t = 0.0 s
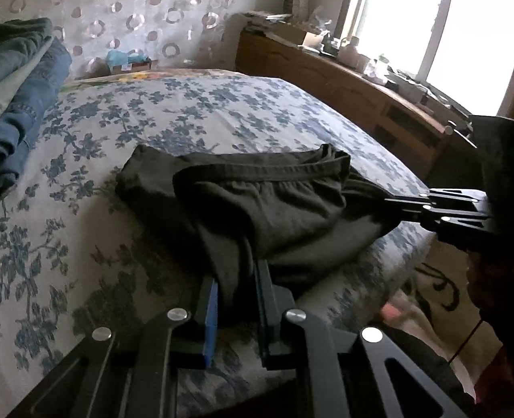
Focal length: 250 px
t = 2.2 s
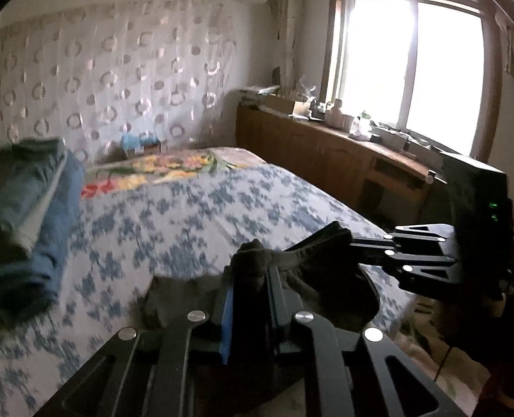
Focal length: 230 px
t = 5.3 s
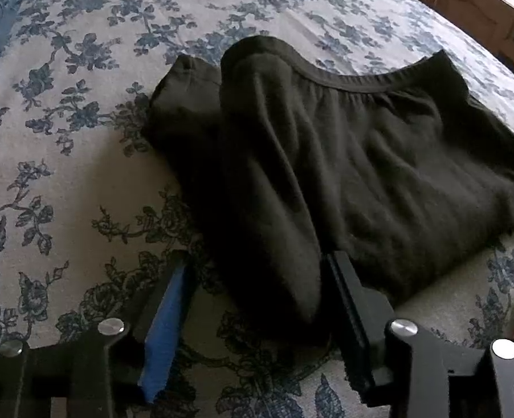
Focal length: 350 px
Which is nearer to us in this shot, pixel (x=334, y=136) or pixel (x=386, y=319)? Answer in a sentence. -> Pixel (x=386, y=319) is the nearer one.
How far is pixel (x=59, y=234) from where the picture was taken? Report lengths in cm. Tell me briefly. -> Maybe 12 centimeters.
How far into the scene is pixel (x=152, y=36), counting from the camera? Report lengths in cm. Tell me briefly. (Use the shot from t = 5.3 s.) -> 22 centimeters.
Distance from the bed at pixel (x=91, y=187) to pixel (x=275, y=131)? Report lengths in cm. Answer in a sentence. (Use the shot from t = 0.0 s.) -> They're about 23 centimeters apart.
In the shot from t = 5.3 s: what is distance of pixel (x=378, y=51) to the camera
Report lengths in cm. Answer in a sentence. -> I'd estimate 26 centimeters.
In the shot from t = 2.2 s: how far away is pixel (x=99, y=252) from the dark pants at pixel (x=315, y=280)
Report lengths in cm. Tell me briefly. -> Roughly 27 centimeters in a straight line.
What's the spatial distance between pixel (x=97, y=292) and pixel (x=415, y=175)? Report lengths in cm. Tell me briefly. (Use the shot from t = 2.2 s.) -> Around 134 centimeters.
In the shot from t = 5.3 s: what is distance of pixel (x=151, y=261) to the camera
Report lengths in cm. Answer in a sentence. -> Pixel (x=151, y=261) sits about 13 centimeters away.
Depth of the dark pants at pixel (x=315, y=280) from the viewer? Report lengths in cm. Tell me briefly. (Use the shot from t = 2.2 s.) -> Close to 17 centimeters.
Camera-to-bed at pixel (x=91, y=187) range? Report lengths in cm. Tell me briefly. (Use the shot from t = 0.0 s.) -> Maybe 18 centimeters.
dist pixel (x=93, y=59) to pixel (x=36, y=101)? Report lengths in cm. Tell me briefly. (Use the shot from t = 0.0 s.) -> Roughly 177 centimeters in a straight line.
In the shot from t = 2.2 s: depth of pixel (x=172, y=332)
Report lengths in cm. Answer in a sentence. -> I'd estimate 7 centimeters.
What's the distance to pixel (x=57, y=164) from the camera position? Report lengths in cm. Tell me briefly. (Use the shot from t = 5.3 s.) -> About 14 centimeters from the camera.
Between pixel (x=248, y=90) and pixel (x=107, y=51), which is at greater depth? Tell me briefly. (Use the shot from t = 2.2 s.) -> Probably pixel (x=248, y=90).
